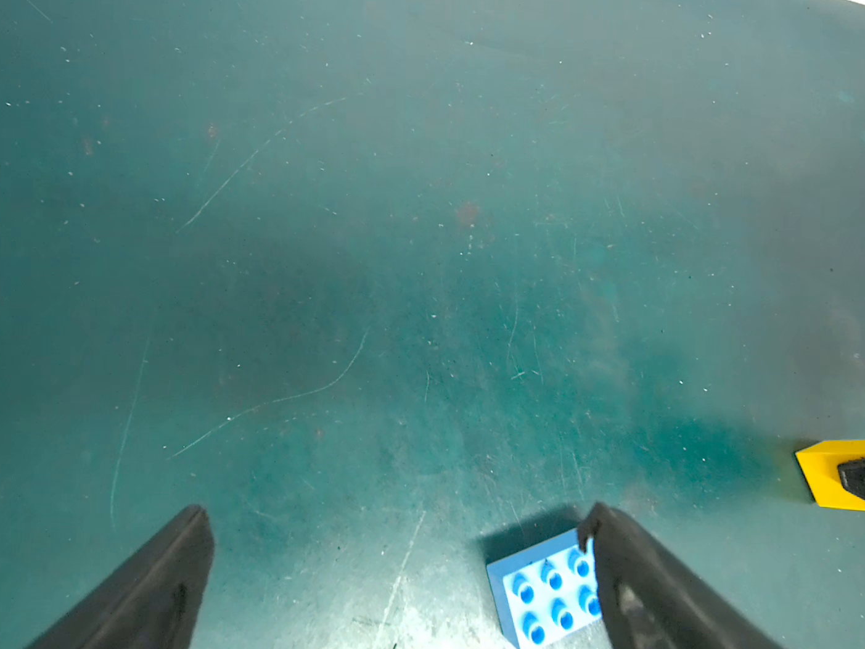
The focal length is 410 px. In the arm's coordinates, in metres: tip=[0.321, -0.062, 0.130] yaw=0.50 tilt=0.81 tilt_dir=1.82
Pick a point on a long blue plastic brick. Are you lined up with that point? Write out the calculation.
Long blue plastic brick: pixel (543, 582)
Spot straight below the gripper: (342, 488)
Offset right in the picture ~ 0.093 m
Offset up in the picture ~ -0.038 m
Picture right, in the arm's axes = (cos(yaw), sin(yaw)) = (cos(0.50), sin(0.50)) = (0.878, 0.479)
Picture up, in the arm's axes = (-sin(yaw), cos(yaw)) = (-0.479, 0.878)
Move = offset right * picture right + offset up * picture up = 0.093 * (0.878, 0.479) + (-0.038) * (-0.479, 0.878) = (0.100, 0.011) m
New position = tip + move = (0.321, -0.062) + (0.100, 0.011) = (0.421, -0.051) m
Length of the move = sqrt(0.100**2 + 0.011**2) = 0.101 m
Lined up (within 0.02 m)? 0.101 >= 0.02, so no
